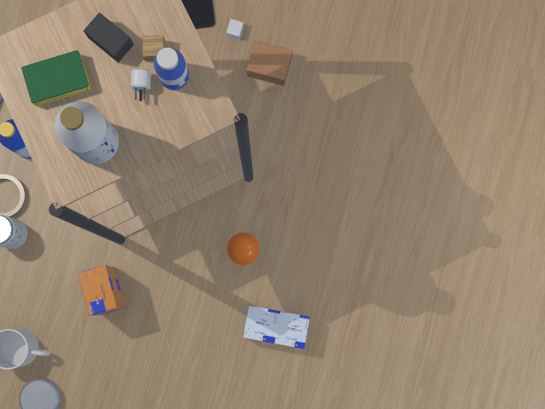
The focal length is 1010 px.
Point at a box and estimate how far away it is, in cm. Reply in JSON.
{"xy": [276, 326], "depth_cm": 213.3}
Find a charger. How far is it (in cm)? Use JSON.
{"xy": [140, 81], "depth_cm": 153.0}
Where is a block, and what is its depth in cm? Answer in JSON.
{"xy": [235, 29], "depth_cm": 223.8}
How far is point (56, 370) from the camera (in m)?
2.196
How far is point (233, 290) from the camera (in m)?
2.215
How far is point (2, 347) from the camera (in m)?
2.196
